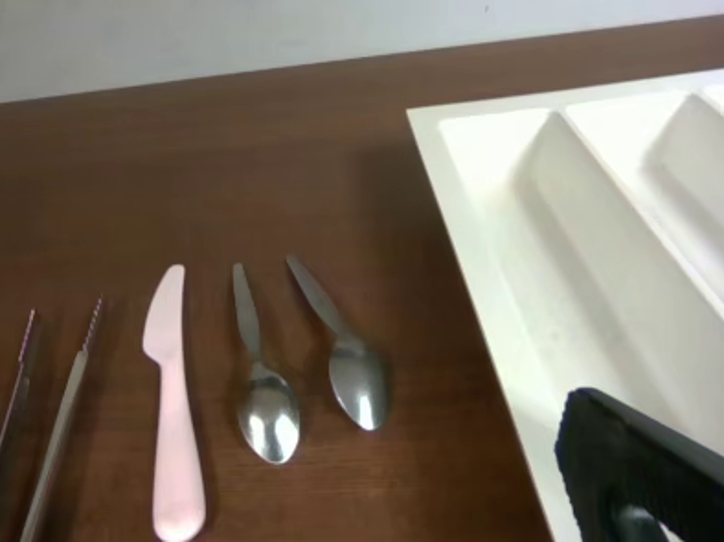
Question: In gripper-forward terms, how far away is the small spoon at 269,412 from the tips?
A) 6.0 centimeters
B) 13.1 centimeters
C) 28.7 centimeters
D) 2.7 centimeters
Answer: B

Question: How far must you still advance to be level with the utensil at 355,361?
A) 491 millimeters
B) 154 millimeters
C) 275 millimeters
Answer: B

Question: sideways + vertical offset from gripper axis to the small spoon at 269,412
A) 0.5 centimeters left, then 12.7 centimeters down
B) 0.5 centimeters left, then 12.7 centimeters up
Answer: A

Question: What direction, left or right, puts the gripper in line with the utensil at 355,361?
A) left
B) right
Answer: B

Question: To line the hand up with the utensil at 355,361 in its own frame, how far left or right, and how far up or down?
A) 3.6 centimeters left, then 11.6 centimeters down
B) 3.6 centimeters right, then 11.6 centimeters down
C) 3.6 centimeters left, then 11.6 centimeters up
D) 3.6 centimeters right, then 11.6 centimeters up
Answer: B

